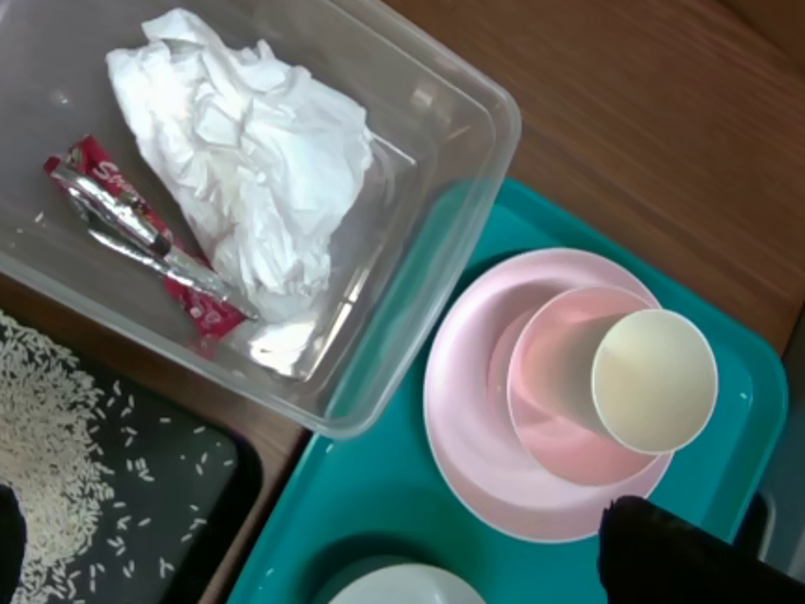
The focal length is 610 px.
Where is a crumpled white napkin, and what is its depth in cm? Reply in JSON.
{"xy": [248, 155], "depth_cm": 32.0}
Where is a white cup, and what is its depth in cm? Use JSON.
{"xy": [654, 379], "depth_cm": 32.9}
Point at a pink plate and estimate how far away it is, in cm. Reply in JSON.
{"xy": [463, 398], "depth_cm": 38.1}
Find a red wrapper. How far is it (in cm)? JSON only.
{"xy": [135, 230], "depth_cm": 30.2}
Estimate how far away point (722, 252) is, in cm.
43.8
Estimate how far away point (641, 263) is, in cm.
40.7
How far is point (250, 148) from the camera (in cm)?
32.1
